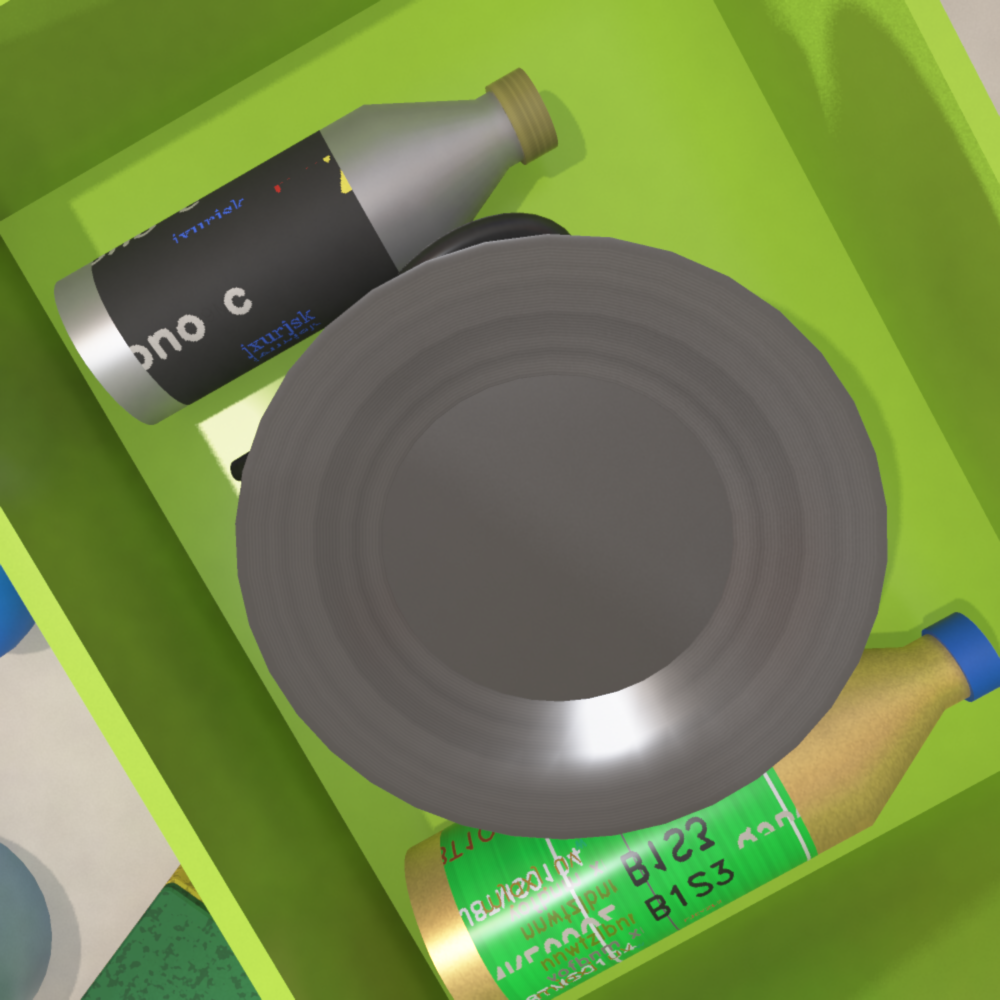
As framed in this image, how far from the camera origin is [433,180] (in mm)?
335

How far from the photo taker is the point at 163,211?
0.39m

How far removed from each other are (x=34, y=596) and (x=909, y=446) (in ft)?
1.04

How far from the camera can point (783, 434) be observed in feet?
0.95

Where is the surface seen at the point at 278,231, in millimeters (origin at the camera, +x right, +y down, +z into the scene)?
(-73, -89, 331)

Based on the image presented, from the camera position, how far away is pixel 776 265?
391 millimetres

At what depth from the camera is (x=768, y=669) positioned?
31.4cm

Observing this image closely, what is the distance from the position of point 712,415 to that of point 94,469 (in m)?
0.21

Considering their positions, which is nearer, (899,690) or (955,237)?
(955,237)

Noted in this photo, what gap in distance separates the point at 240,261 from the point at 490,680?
0.529 feet

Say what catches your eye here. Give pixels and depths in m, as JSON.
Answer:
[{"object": "plate", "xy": [561, 536], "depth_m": 0.313}]

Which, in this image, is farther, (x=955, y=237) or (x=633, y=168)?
(x=633, y=168)

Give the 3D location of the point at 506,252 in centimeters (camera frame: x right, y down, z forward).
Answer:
(0.2, -6.6, 26.9)

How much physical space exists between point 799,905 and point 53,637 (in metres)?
0.29

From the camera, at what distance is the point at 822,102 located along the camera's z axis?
0.34 m

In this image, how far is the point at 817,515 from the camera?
296 millimetres

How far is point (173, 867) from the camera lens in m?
0.41
